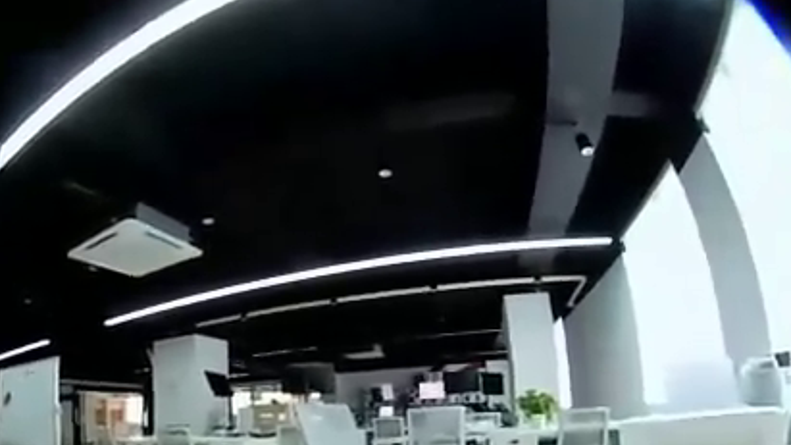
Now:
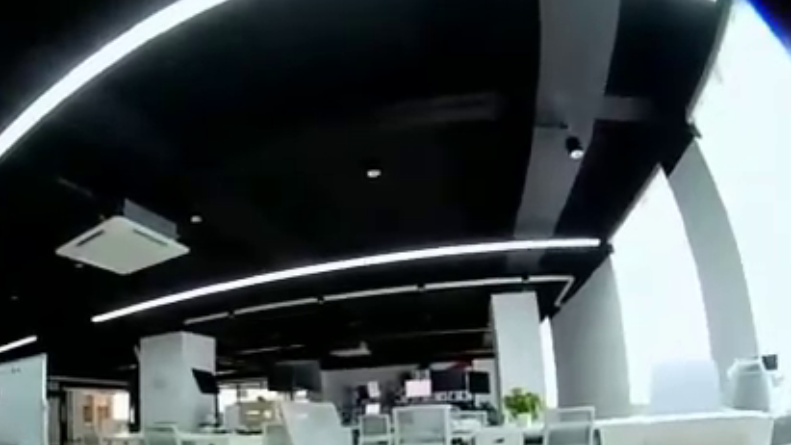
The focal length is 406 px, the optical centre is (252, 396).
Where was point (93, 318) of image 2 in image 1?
[105, 322]
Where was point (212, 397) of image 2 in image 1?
[226, 400]
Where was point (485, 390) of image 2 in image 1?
[499, 391]
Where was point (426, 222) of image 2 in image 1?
[438, 222]
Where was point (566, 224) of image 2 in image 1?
[578, 222]
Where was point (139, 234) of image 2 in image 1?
[152, 236]
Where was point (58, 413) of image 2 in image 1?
[71, 416]
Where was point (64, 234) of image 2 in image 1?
[76, 236]
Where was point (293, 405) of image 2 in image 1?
[307, 407]
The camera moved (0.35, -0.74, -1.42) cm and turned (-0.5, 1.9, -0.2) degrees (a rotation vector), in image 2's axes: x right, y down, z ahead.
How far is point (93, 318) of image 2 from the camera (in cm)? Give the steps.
In image 1: (105, 322)
Lens distortion: too large to triangulate
Depth ≈ 493.6 cm
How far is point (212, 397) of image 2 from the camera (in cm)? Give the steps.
In image 1: (226, 400)
Lens distortion: small
With the camera's turn undone = (226, 400) rotated by (0.5, -1.9, 0.2) degrees = (212, 396)
Disparity in y = 396 - 397 = -1 px, too small to triangulate
Depth ≈ 513.1 cm
